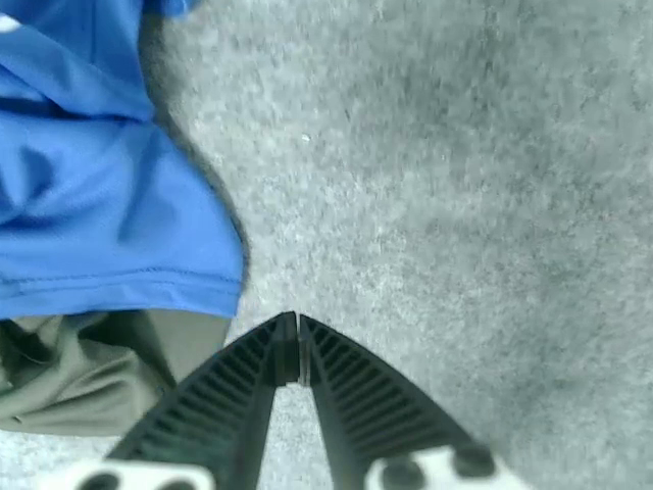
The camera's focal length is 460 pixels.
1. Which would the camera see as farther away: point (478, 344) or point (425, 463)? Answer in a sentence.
Point (478, 344), it's more distant.
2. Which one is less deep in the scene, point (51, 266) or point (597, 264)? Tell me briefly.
Going with point (51, 266).
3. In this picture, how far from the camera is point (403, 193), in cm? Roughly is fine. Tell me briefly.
About 21 centimeters.
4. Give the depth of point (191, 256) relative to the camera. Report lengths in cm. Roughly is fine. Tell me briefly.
About 21 centimeters.
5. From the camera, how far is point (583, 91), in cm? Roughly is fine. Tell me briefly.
Depth: 20 centimeters.
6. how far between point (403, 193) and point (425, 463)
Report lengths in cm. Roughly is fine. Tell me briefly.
Straight line: 15 centimeters.
